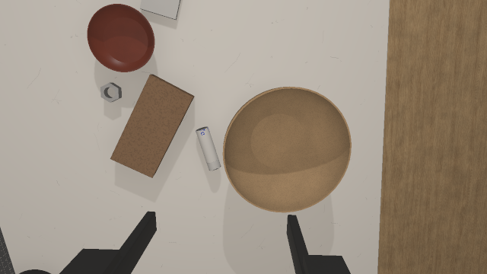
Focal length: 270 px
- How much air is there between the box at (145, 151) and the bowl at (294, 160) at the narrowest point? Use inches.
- 3 inches
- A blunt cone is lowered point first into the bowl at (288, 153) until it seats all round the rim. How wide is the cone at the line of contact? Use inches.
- 7 inches
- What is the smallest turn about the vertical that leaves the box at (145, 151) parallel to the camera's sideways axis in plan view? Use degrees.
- 61°
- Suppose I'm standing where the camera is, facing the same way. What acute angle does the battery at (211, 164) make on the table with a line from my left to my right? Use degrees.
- 74°
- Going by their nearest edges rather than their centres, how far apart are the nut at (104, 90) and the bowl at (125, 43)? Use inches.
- 1 inch
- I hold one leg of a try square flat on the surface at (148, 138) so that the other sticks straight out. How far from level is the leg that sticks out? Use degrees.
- 90°
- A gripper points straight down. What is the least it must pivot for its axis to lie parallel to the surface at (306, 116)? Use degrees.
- 53°
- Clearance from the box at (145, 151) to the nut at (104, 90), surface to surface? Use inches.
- 1 inch
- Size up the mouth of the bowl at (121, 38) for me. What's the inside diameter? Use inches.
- 3 inches
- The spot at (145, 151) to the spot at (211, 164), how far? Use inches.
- 4 inches
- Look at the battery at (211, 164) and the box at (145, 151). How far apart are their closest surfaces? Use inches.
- 1 inch
